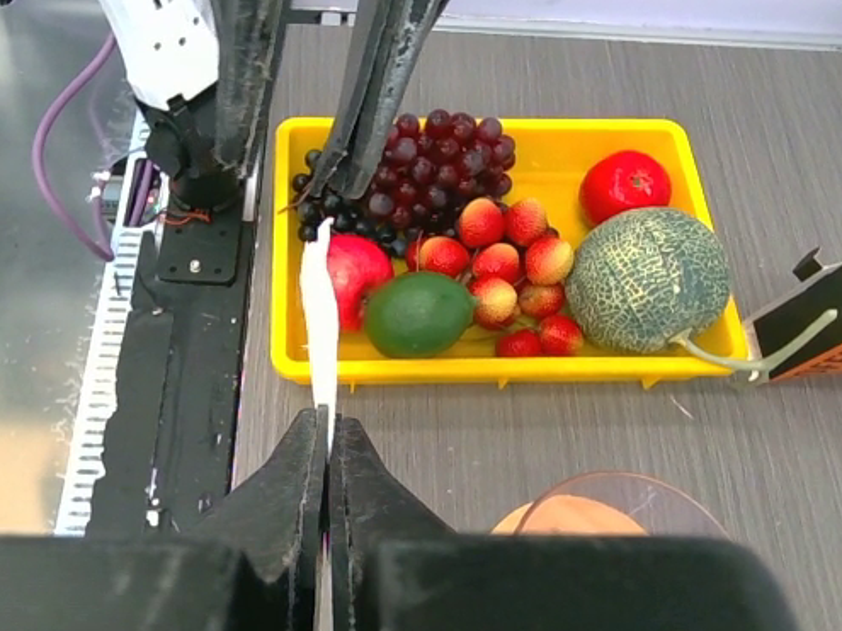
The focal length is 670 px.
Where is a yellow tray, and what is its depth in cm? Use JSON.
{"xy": [558, 150], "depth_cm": 61.8}
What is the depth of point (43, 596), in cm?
3.3
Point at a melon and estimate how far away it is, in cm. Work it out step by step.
Position in the image: (648, 283)
Edges: (615, 217), (676, 338)
Size in the image = √((676 - 615)² + (338 - 217)²) = 136 px
Actual size ≈ 10.3 cm
Distance = focal length × actual size / size in the image = 670 × 10.3 / 136 = 50.7 cm
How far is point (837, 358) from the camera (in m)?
0.50
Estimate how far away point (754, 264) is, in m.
0.62
